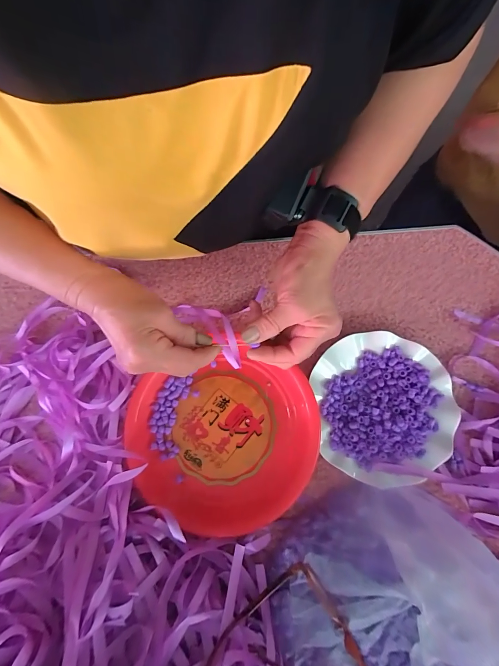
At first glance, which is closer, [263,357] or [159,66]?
[159,66]

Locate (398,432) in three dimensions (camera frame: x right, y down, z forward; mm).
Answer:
(183, 121, 379)

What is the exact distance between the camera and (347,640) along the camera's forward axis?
29.9 centimetres

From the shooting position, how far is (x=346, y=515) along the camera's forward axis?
13.79 inches

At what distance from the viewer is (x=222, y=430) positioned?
0.393 metres

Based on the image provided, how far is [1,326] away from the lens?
433mm

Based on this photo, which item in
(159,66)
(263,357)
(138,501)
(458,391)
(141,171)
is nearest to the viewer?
(159,66)

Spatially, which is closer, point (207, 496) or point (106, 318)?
point (106, 318)

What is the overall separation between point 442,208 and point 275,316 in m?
0.607

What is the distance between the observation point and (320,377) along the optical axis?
15.97 inches

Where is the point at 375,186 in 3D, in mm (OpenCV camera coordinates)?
(123, -143, 303)

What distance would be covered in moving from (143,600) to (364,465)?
0.270 metres

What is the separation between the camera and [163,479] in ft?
1.224

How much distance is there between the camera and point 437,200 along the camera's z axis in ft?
2.245

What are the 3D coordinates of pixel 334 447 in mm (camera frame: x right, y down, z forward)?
(103, 138, 376)

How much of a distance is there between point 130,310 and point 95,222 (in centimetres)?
7.5

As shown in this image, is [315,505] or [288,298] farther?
[315,505]

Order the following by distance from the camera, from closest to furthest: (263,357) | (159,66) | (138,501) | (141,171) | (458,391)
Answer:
(159,66)
(141,171)
(263,357)
(138,501)
(458,391)

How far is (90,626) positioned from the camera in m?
0.267

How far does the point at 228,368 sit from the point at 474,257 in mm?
405

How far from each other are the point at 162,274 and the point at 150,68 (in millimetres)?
314

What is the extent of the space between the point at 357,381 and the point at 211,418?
0.196 m

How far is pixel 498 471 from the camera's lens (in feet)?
1.224
